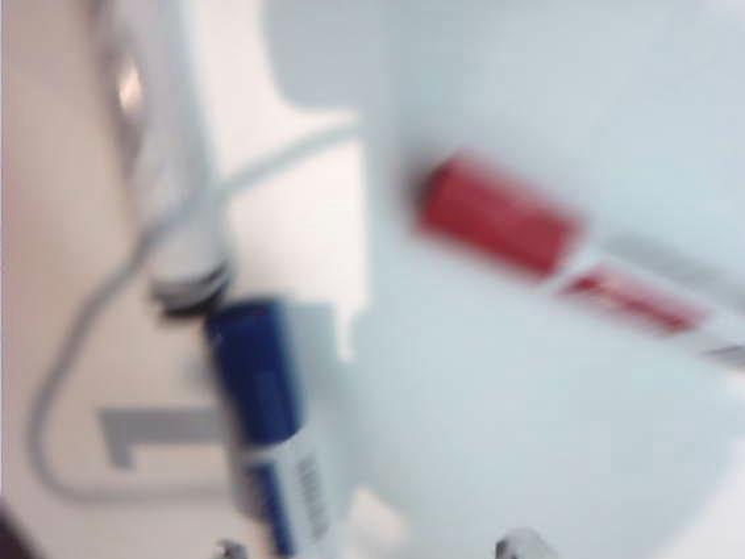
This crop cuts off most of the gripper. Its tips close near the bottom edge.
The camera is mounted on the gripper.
Give me the in-plane correction for aiming the gripper at the red marker seen at (528, 236).
Right 1.1 in and up 1.2 in.

Quick one: is the blue marker seen at (271, 436) leftward of the tool tip?
Yes.

How much further along its pointing direction must the tool tip go to reach the level of the blue marker seen at (271, 436)?
1.8 in.

